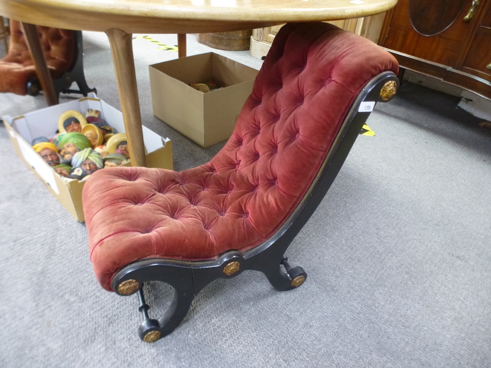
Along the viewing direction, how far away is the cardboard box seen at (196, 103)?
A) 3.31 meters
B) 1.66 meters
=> B
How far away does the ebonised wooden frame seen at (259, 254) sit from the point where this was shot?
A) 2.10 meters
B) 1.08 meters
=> B
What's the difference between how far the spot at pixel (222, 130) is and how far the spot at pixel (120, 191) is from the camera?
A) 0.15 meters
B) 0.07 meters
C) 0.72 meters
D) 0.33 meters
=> C
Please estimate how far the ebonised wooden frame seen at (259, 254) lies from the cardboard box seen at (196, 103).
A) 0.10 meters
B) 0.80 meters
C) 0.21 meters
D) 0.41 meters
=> B
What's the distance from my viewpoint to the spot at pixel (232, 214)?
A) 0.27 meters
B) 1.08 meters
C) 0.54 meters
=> B
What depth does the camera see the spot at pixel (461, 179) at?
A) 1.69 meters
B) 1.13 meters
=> A
